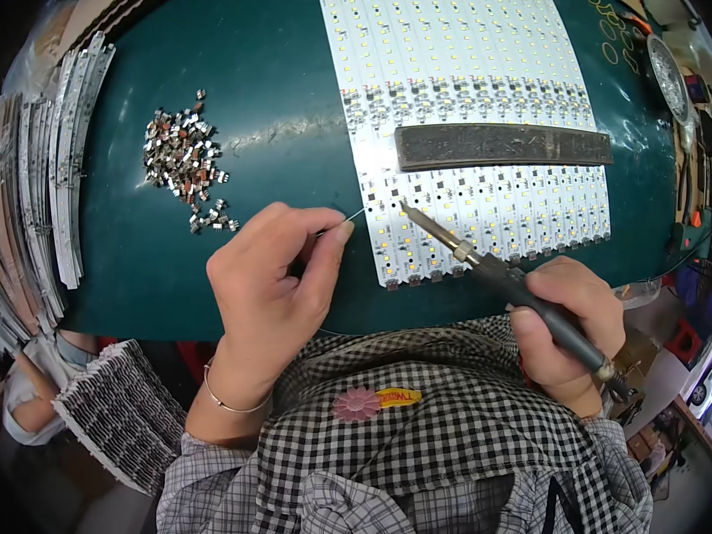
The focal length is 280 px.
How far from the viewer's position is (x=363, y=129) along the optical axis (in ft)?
0.597

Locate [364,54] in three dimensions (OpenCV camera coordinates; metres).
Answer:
(0.005, -0.163, 0.163)

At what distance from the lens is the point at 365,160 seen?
0.188 m

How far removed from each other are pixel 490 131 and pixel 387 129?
76mm

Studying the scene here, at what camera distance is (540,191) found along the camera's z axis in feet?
0.600

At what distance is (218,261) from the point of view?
138 mm

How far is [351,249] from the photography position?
21.7 cm

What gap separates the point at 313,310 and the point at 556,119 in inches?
9.95

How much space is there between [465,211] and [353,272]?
0.333ft

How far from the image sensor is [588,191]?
0.178 metres

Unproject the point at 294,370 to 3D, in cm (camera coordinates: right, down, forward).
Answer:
(-8.1, 13.5, 33.5)

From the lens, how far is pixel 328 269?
16.9cm

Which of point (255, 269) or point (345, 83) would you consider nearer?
point (255, 269)

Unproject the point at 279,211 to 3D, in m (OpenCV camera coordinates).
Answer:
(-0.044, -0.032, 0.151)

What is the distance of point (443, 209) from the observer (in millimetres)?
192

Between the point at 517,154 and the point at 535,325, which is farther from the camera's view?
the point at 517,154

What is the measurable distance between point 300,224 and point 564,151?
20.9cm

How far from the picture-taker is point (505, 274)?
136mm

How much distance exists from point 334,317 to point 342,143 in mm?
145

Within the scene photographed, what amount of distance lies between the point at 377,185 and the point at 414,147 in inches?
1.55
